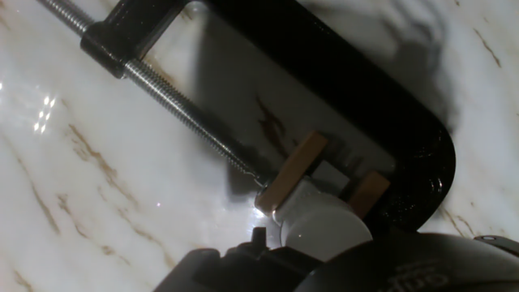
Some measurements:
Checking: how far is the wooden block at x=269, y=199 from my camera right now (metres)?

It's 0.279 metres away.

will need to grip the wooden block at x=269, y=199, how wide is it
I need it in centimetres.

Close to 1.7 centimetres.

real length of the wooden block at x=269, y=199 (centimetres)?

About 7.3 centimetres, I think.

